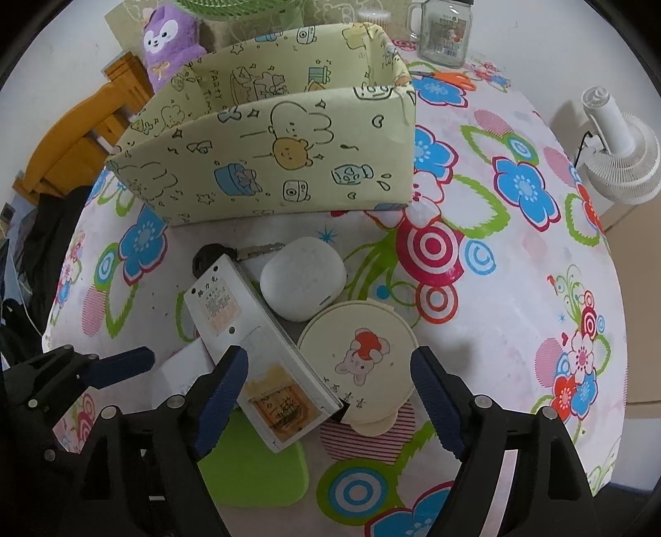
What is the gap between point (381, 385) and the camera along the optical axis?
135 mm

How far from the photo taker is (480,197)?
0.17m

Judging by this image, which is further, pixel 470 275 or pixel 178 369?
pixel 470 275

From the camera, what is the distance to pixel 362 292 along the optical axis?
0.534 feet

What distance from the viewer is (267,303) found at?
16.0 centimetres

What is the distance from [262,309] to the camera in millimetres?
141

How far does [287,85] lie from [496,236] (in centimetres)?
23.7

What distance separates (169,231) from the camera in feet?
0.66

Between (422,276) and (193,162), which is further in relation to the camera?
(422,276)

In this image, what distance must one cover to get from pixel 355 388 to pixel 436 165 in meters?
0.19

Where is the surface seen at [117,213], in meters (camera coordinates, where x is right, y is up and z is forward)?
(-0.264, 0.086, 0.227)

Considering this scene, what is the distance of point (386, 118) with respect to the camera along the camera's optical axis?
9.7cm

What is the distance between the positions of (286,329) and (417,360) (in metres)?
0.09

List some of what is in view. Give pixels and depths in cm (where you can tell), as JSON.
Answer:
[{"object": "pale green cartoon-print box", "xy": [264, 165], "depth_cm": 12.9}, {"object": "white fan", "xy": [620, 149]}, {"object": "black-headed key", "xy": [206, 257], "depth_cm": 18.0}, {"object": "glass jar", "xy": [442, 29]}, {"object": "long white remote", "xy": [252, 351]}, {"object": "round cream compact", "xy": [355, 355], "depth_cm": 14.3}]

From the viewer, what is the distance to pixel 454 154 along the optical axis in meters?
0.19

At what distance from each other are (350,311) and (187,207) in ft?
0.47

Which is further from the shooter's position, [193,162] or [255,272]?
[255,272]

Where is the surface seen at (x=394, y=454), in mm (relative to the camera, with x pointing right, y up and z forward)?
(41, -106, 127)
